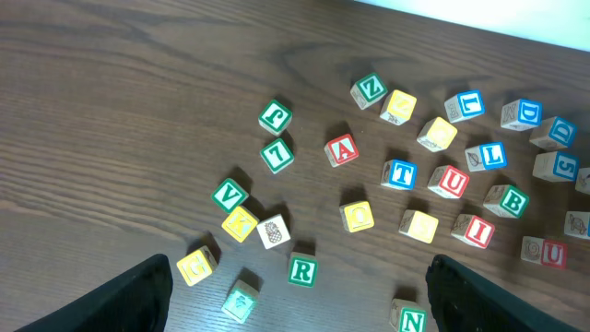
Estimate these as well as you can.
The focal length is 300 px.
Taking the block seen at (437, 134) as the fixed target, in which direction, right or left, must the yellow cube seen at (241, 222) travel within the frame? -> right
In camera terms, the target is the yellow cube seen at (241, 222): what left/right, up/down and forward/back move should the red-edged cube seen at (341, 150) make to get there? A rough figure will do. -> 0.12 metres to the left, 0.08 metres down, 0.02 metres back
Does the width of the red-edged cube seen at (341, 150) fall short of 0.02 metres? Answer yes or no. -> no
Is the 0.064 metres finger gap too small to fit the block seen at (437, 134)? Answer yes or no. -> no
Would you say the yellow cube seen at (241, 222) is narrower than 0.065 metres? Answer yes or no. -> yes
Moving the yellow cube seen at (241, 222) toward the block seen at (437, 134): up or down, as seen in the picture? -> up
